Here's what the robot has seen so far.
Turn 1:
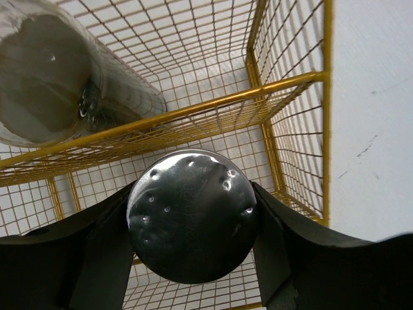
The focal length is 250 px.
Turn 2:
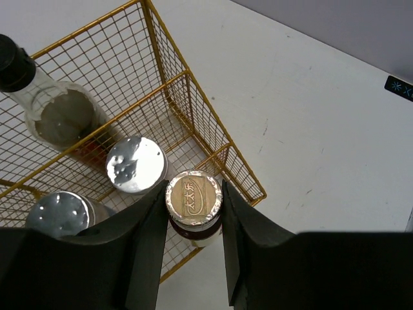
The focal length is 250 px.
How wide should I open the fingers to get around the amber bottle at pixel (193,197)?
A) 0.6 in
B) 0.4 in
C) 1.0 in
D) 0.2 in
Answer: C
